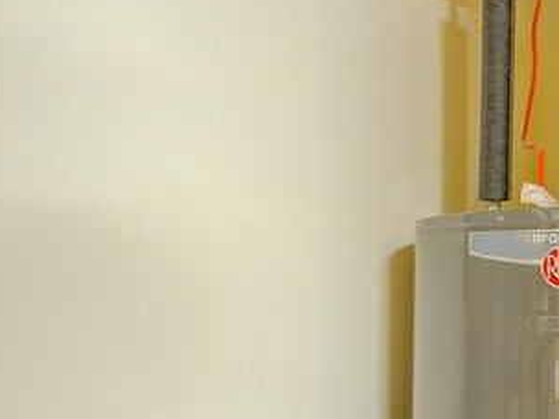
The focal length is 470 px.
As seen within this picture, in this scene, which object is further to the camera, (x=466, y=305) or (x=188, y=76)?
(x=188, y=76)

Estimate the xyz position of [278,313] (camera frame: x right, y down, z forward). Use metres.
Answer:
(0.01, 0.23, 1.02)

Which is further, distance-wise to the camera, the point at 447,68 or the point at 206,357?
the point at 447,68

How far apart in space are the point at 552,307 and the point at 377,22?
2.68ft

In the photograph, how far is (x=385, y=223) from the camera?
1.12m

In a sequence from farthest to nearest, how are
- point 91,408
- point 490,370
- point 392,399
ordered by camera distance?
1. point 392,399
2. point 91,408
3. point 490,370

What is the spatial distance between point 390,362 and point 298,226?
39 cm

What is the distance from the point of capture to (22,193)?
922 mm

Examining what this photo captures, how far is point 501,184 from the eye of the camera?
0.92m

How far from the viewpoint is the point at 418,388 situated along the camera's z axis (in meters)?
0.84

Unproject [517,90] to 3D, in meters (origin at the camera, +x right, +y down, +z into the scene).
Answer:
(0.71, -0.35, 1.35)

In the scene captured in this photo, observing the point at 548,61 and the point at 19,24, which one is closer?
the point at 19,24

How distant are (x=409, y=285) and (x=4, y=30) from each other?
88cm

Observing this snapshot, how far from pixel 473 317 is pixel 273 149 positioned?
555mm

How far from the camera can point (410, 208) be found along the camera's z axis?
1.15 meters

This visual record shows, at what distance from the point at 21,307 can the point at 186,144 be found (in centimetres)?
40

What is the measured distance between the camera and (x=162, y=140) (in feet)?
3.29

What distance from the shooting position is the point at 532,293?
656 mm

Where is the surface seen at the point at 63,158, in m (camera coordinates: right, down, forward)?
(-0.34, -0.07, 0.95)

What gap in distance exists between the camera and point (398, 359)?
1073 millimetres

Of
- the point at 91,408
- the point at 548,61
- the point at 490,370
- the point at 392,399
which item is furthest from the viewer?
the point at 548,61

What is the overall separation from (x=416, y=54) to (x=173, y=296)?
81 centimetres

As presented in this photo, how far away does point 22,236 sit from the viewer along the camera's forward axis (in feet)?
2.99
